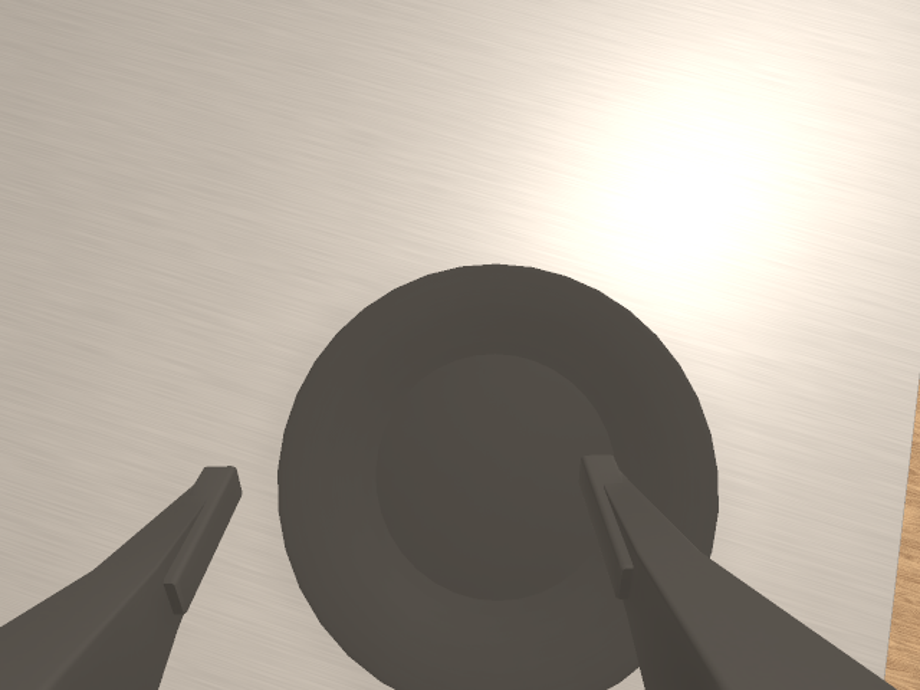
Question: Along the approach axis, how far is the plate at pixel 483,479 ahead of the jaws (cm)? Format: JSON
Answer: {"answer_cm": 17.1}

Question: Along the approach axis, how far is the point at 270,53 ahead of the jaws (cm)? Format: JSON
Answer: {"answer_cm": 36.9}

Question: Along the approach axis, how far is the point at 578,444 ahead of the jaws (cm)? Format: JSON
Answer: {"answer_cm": 18.3}

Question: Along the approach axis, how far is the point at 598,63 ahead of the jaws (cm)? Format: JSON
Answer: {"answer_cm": 35.9}

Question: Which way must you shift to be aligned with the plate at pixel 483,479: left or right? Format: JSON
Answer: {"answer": "right"}

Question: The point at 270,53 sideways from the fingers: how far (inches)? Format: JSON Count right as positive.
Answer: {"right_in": -4.6}

